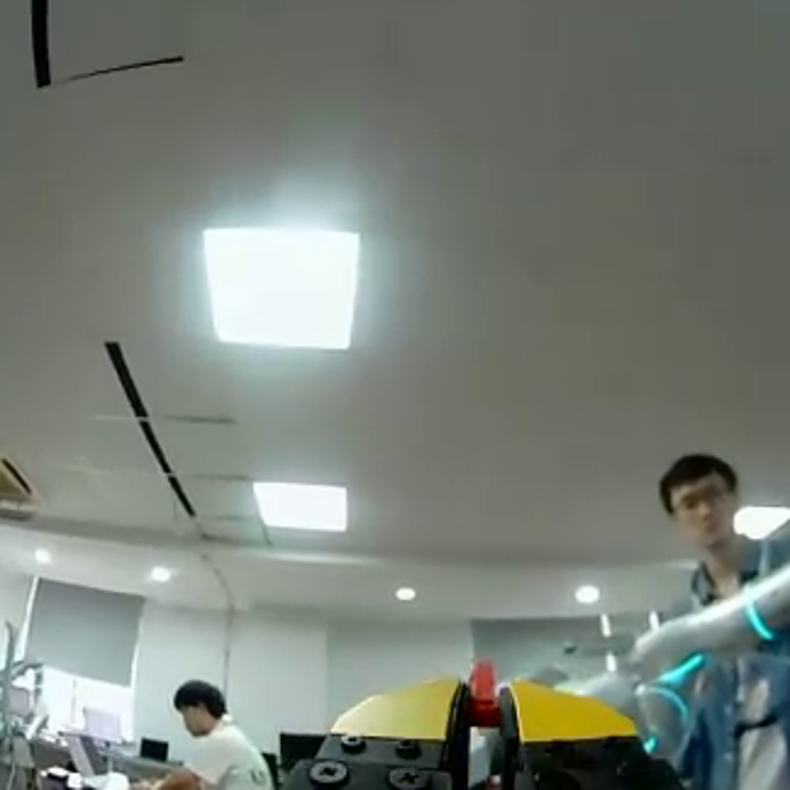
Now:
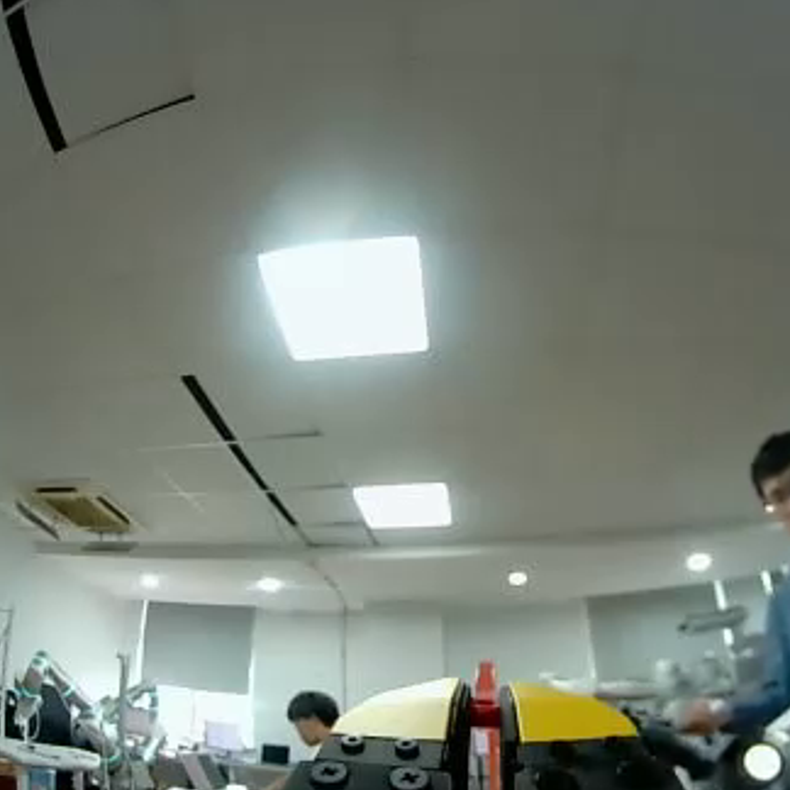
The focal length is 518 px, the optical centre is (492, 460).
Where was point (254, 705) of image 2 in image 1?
[136, 698]
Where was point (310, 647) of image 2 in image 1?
[194, 643]
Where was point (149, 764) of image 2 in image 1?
[31, 742]
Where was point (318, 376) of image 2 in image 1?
[240, 361]
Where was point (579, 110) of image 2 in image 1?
[537, 138]
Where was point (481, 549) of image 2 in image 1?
[372, 560]
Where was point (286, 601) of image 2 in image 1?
[174, 593]
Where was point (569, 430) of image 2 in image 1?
[474, 448]
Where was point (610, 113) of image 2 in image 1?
[567, 144]
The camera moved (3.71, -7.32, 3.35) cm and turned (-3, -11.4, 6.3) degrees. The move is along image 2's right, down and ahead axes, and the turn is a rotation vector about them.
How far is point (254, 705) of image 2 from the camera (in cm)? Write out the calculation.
Match in image 1: (136, 698)
Lens distortion: too large to triangulate
Depth ≈ 465.1 cm
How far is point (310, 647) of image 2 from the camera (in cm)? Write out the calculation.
Match in image 1: (194, 643)
Lens distortion: too large to triangulate
Depth ≈ 501.7 cm
